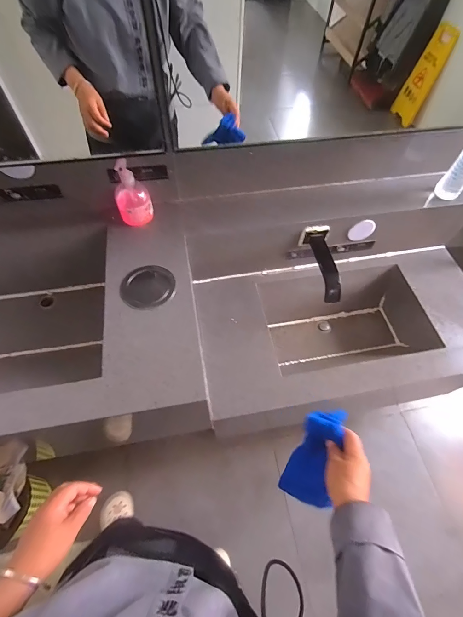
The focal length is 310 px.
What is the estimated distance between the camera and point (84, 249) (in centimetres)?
116.5

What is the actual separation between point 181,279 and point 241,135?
1.906 feet

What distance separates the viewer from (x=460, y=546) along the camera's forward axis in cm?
105.6

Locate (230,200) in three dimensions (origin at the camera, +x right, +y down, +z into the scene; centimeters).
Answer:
(-0.2, -30.9, 88.1)

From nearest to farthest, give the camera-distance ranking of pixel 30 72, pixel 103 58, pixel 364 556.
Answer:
pixel 364 556 → pixel 103 58 → pixel 30 72

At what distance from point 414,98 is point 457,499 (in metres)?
2.379

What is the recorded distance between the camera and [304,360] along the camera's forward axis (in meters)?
1.044

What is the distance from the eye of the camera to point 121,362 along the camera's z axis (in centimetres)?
64.2

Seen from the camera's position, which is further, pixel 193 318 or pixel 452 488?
pixel 452 488

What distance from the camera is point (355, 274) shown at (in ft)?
3.445

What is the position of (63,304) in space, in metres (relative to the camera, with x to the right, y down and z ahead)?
(-0.522, -0.012, 0.955)

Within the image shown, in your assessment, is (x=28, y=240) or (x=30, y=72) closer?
(x=28, y=240)

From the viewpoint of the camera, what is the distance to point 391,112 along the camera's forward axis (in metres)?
2.256

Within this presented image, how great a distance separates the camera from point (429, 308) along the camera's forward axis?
36.69 inches

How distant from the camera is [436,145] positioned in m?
1.073

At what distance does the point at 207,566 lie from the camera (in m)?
0.457

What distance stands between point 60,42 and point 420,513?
1.970 metres

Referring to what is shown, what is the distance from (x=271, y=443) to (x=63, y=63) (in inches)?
55.45

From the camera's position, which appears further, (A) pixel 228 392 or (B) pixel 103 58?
(B) pixel 103 58

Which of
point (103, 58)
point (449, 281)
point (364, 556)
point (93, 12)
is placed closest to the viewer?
point (364, 556)

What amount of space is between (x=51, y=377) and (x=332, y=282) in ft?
2.658

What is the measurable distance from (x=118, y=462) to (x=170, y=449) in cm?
19.7

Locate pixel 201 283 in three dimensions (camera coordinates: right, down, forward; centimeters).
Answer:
(-9.6, -8.0, 98.3)
